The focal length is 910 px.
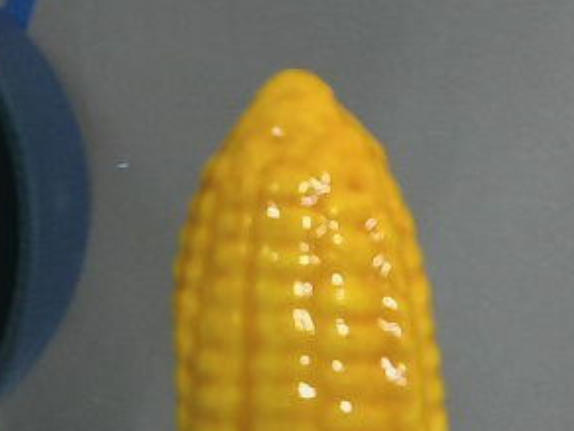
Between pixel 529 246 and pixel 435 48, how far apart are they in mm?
70

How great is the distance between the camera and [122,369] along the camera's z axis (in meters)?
0.303

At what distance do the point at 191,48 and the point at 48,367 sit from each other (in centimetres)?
11.7

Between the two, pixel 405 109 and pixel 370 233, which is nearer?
pixel 370 233

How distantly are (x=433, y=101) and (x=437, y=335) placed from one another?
7.5 cm

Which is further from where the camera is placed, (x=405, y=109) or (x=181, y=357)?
(x=405, y=109)

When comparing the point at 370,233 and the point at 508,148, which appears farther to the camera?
the point at 508,148

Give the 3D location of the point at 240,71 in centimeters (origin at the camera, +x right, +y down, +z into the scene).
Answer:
(-1.5, -4.7, 29.2)

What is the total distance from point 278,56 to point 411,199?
0.207 feet

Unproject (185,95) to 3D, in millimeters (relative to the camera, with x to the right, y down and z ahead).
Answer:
(-33, -39, 293)

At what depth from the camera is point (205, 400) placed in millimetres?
125

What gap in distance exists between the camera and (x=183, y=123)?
11.57 inches

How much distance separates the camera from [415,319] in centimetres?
12.9

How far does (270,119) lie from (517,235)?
18.0cm

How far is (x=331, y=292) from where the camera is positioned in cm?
12.2

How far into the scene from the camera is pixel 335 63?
11.44 inches

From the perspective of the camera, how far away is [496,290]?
0.296 metres

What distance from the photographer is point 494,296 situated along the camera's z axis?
297 millimetres

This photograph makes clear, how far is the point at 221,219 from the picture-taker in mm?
130

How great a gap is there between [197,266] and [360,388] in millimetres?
29

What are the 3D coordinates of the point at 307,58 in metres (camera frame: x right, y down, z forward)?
(0.007, -0.051, 0.291)
